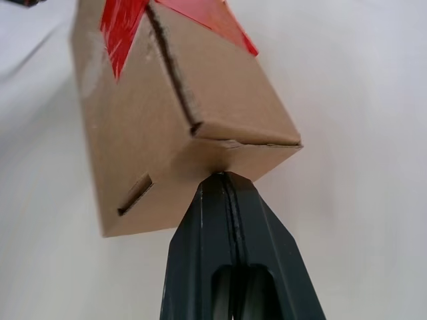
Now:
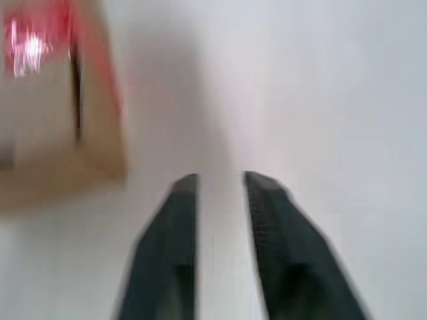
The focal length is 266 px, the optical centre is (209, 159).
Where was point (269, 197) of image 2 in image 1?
on the gripper
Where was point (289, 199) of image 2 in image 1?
on the gripper
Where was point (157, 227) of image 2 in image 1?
on the gripper
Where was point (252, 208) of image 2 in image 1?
on the gripper
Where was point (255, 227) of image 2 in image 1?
on the gripper
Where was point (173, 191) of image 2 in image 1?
on the gripper
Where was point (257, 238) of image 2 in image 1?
on the gripper
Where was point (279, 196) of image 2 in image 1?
on the gripper
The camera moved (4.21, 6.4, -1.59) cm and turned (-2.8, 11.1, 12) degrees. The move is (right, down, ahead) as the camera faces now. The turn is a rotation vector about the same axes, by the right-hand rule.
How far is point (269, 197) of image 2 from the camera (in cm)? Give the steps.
In image 1: it moves with the camera, so can't triangulate
Depth by eye ≈ 7.4 cm
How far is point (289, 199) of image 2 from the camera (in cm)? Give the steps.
In image 1: it moves with the camera, so can't triangulate
Depth by eye ≈ 7.5 cm
